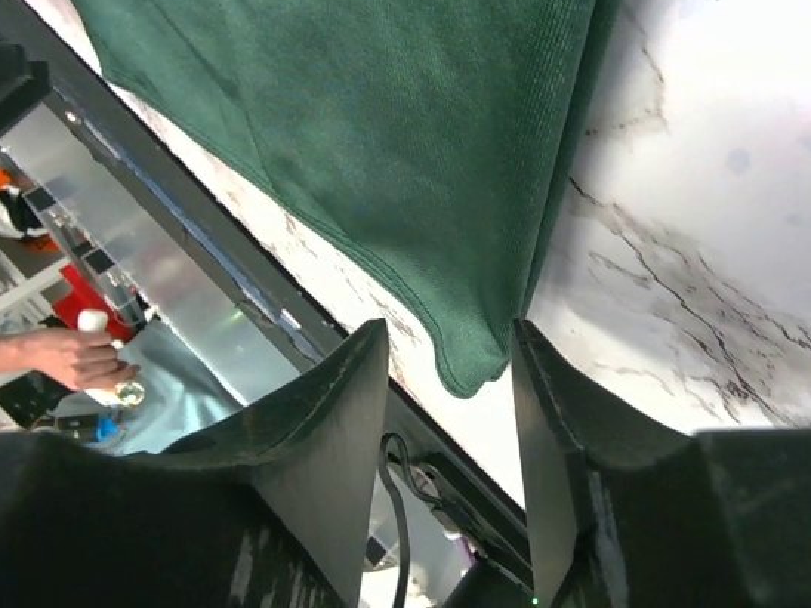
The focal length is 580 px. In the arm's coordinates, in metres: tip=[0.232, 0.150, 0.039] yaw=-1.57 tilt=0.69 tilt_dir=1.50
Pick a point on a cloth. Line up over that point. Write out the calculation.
Cloth: at (387, 59)
Where the gripper would land: (497, 283)
Offset right in the image ≈ -0.037 m
Offset up in the image ≈ 0.053 m
Image right, in the arm's axes = (cos(yaw), sin(yaw)) = (cos(-1.57), sin(-1.57)) = (0.001, -1.000)
Image up, in the arm's axes = (-sin(yaw), cos(yaw)) = (1.000, 0.001)
Move = offset right × image right + offset up × image up = -0.037 × (0.001, -1.000) + 0.053 × (1.000, 0.001) = (0.053, 0.037) m
New position = tip + move = (0.232, 0.150) + (0.053, 0.037) = (0.285, 0.187) m
Length of the move = √(0.053² + 0.037²) = 0.065 m
Lined up before the move (within 0.02 m)? 0.065 ≥ 0.02, so no
